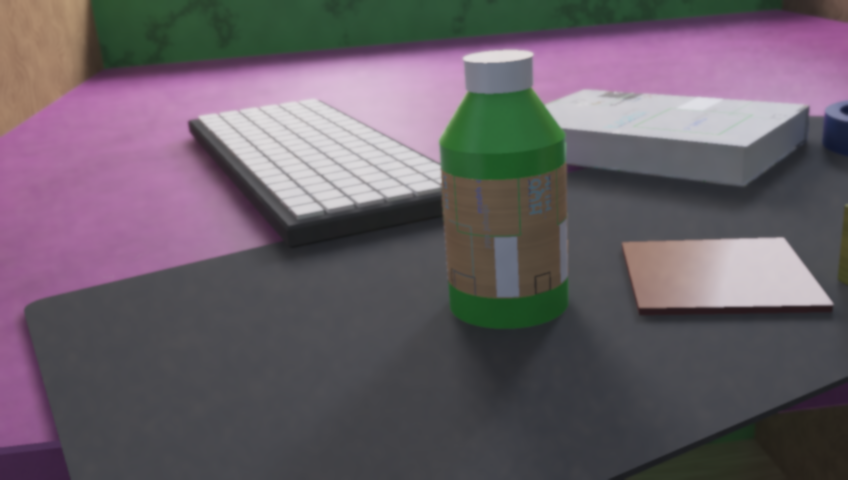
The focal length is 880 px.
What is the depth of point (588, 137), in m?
0.619
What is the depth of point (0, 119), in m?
0.892
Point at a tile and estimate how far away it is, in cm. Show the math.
Location: (721, 278)
Edges: (630, 278), (811, 275)
Span in the image = √((811 − 630)² + (278 − 275)²) = 181 px
Actual span ≈ 8.3 cm
Depth = focal length × actual span / span in the image = 880 × 8.3 / 181 = 40.4 cm
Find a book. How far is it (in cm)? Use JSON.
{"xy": [679, 134], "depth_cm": 58.7}
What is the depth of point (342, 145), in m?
0.671
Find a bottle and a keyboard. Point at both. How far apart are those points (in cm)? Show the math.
Bottle: pixel (504, 198), depth ≈ 37.3 cm
Keyboard: pixel (320, 170), depth ≈ 60.4 cm
Difference across the image ≈ 10.9 cm
Depth difference = 60.4 − 37.3 = 23.1 cm
Distance = √(difference across the image² + depth difference²) = √(10.9² + 23.1²) = 25.5 cm
